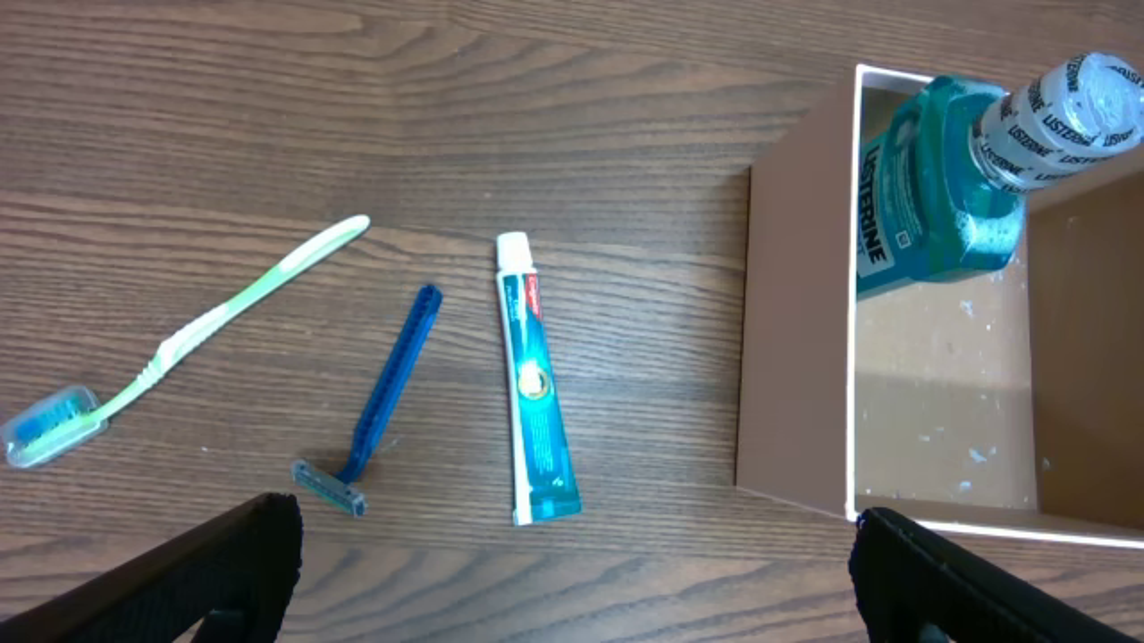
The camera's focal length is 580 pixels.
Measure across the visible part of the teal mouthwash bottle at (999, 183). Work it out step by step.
Real span ≈ 6.4 cm
Edges: (980, 82), (1012, 252)
Apparent span = √((1012 − 980)² + (252 − 82)²) = 173 px
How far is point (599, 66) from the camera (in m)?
0.339
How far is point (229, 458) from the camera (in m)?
0.276
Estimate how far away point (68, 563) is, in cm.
26.0
